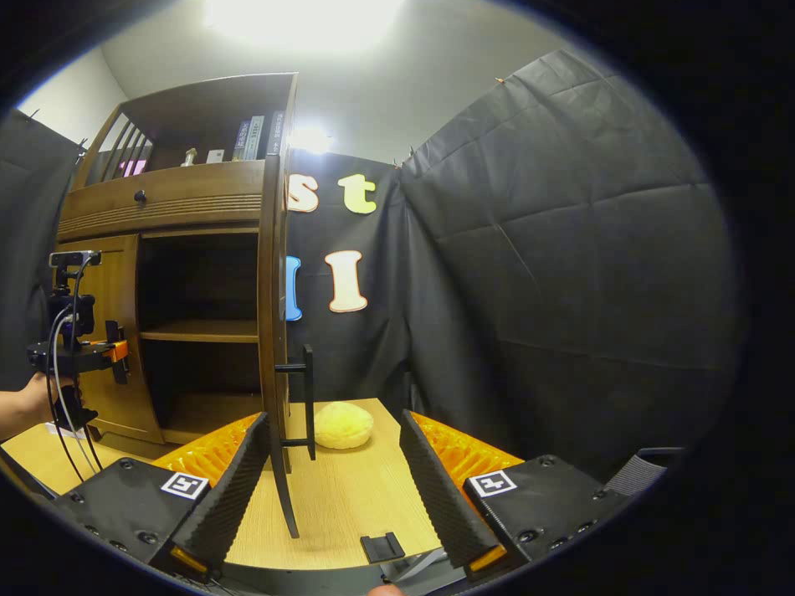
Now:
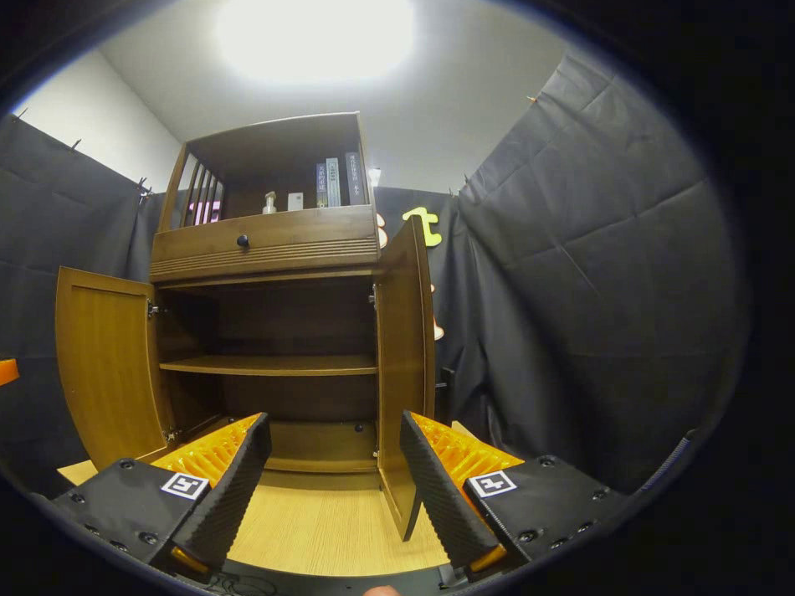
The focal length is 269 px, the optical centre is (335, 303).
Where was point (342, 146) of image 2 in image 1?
[272, 104]
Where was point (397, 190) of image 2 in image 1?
[342, 157]
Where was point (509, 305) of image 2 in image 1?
[437, 281]
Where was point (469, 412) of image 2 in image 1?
[391, 389]
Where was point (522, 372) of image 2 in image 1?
[446, 352]
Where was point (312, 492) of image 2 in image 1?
hidden
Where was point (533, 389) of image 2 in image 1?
[457, 371]
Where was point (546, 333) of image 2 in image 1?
[474, 313]
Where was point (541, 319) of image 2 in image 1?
[470, 298]
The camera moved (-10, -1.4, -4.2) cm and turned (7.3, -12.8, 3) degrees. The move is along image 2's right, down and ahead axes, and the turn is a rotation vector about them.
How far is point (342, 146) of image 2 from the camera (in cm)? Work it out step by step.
In image 1: (272, 104)
Lens distortion: too large to triangulate
Depth ≈ 75.6 cm
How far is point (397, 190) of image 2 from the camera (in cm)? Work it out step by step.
In image 1: (342, 157)
Lens distortion: too large to triangulate
Depth ≈ 145.5 cm
